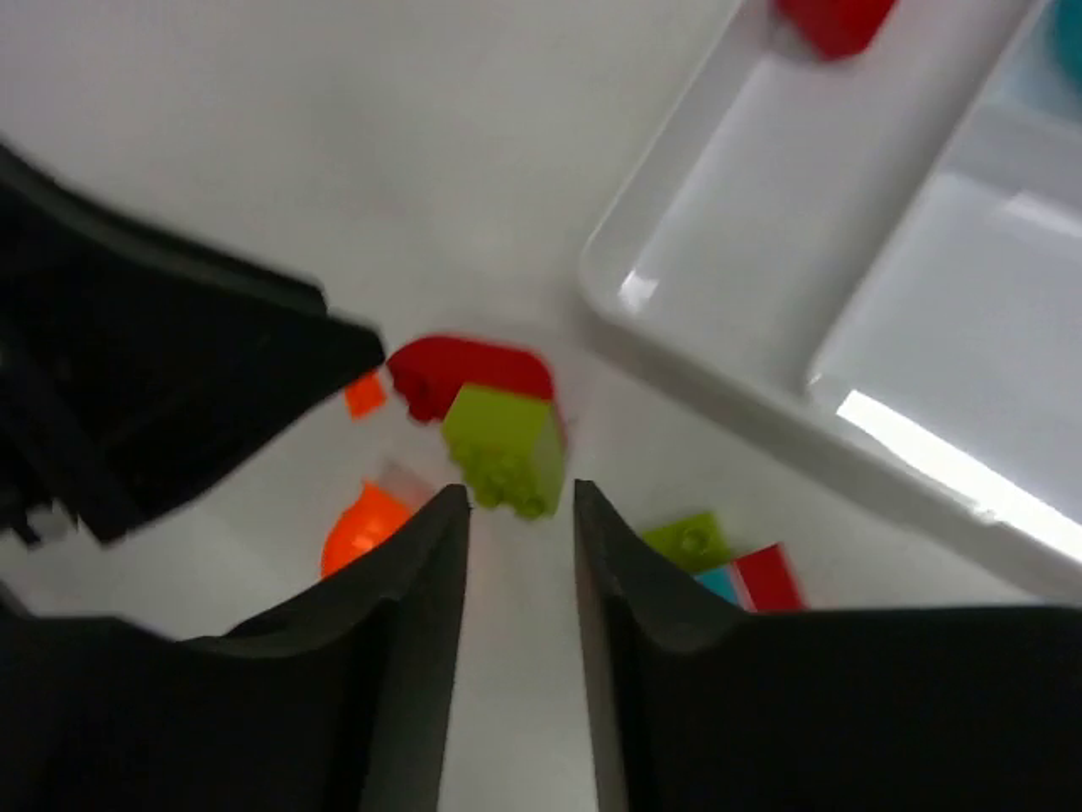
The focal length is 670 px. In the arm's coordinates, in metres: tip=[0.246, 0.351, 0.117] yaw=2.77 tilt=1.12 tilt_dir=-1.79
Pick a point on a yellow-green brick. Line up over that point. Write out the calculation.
Yellow-green brick: at (501, 435)
Spot straight below the gripper: (608, 520)
Gap right in the picture ≈ -0.020 m
Gap up in the picture ≈ 0.022 m
Picture right, in the arm's axes = (cos(yaw), sin(yaw)) = (cos(2.77), sin(2.77)) = (-0.932, 0.363)
Picture up, in the arm's axes = (-sin(yaw), cos(yaw)) = (-0.363, -0.932)
Move = gap right × picture right + gap up × picture up = -0.020 × (-0.932, 0.363) + 0.022 × (-0.363, -0.932) = (0.011, -0.028) m
New position = tip + move = (0.246, 0.351) + (0.011, -0.028) = (0.257, 0.323) m
Distance to move = √(0.011² + (-0.028)²) = 0.030 m
Lined up before moving (within 0.02 m)? 0.030 ≥ 0.02, so no
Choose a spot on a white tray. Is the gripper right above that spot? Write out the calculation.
White tray: at (959, 334)
Spot straight below the gripper: (608, 520)
Gap right in the picture ≈ 0.113 m
Gap up in the picture ≈ 0.052 m
Picture right, in the arm's axes = (cos(yaw), sin(yaw)) = (cos(2.77), sin(2.77)) = (-0.932, 0.363)
Picture up, in the arm's axes = (-sin(yaw), cos(yaw)) = (-0.363, -0.932)
Move = gap right × picture right + gap up × picture up = 0.113 × (-0.932, 0.363) + 0.052 × (-0.363, -0.932) = (-0.124, -0.007) m
New position = tip + move = (0.246, 0.351) + (-0.124, -0.007) = (0.122, 0.344) m
Distance to move = √((-0.124)² + (-0.007)²) = 0.124 m
Lined up (within 0.02 m)? 0.124 ≥ 0.02, so no
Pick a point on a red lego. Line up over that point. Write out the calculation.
Red lego: at (839, 26)
Spot straight below the gripper: (608, 520)
Gap right in the picture ≈ 0.088 m
Gap up in the picture ≈ 0.154 m
Picture right, in the arm's axes = (cos(yaw), sin(yaw)) = (cos(2.77), sin(2.77)) = (-0.932, 0.363)
Picture up, in the arm's axes = (-sin(yaw), cos(yaw)) = (-0.363, -0.932)
Move = gap right × picture right + gap up × picture up = 0.088 × (-0.932, 0.363) + 0.154 × (-0.363, -0.932) = (-0.138, -0.112) m
New position = tip + move = (0.246, 0.351) + (-0.138, -0.112) = (0.108, 0.239) m
Distance to move = √((-0.138)² + (-0.112)²) = 0.178 m
Lined up before moving (within 0.02 m)? 0.178 ≥ 0.02, so no
